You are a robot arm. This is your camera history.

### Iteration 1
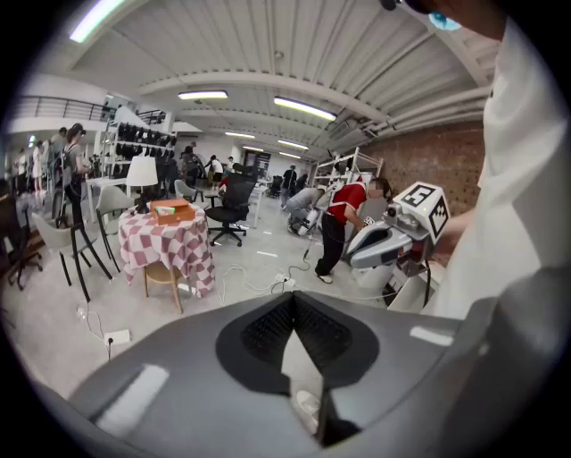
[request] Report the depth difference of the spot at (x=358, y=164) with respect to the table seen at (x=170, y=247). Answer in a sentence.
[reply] Behind the table seen at (x=170, y=247), at a greater camera distance, sits the spot at (x=358, y=164), by 1.94 m.

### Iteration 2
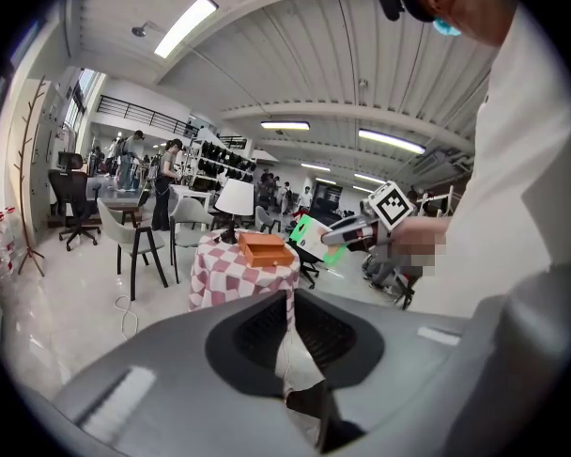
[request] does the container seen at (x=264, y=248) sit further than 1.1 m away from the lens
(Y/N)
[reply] N
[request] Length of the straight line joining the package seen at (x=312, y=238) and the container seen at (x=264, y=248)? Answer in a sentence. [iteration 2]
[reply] In the real scene, the package seen at (x=312, y=238) and the container seen at (x=264, y=248) are separated by 0.50 m, point to point.
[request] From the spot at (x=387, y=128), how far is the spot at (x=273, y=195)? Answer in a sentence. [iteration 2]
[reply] From the spot at (x=387, y=128) to the spot at (x=273, y=195) it is 3.48 m.
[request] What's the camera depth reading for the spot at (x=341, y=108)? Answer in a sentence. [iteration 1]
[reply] The spot at (x=341, y=108) sits 1.93 m from the camera.
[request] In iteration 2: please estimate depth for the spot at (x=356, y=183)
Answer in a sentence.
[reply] From where the picture was taken, the spot at (x=356, y=183) is about 4.41 m away.
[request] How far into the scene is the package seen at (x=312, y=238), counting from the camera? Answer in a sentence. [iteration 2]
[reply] The distance from the camera to the package seen at (x=312, y=238) is 0.32 m.
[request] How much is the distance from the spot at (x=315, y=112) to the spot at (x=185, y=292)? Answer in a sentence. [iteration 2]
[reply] From the spot at (x=315, y=112) to the spot at (x=185, y=292) it is 3.24 m.
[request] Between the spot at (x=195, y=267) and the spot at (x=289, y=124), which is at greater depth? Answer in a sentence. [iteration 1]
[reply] Of the spot at (x=195, y=267) and the spot at (x=289, y=124), the one sitting further away is the spot at (x=289, y=124).
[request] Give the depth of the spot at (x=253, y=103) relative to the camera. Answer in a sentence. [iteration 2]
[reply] The camera is separated from the spot at (x=253, y=103) by 2.39 m.
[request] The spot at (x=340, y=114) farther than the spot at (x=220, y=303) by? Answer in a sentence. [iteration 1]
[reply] With the spot at (x=220, y=303) set to zero depth, the spot at (x=340, y=114) sits at 1.32 m.
